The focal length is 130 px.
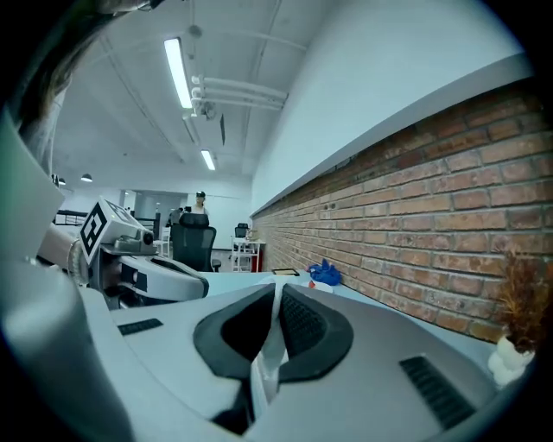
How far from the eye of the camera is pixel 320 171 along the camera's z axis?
0.793 m

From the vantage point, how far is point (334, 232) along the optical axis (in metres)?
0.737

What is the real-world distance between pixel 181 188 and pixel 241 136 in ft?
9.941

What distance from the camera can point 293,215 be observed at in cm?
133.3

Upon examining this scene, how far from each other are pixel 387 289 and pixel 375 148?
0.608 metres

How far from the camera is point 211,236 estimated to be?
1.425m

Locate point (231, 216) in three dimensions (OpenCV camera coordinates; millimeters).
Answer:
(-1719, -139, 4550)

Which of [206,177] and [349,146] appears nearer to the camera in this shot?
[349,146]

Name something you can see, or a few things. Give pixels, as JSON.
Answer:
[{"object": "tissue", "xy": [263, 362]}]

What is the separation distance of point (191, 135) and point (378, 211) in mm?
3275

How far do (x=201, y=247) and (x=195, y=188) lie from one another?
3.825 m

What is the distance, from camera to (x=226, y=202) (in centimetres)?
453.8

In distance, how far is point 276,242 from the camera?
1.794m

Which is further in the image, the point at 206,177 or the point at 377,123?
the point at 206,177

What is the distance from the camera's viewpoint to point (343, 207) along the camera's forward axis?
0.685 metres

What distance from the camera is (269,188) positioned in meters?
1.879

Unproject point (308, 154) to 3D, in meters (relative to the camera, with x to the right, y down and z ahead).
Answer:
(0.200, -0.446, 0.828)

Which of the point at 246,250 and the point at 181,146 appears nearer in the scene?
the point at 246,250
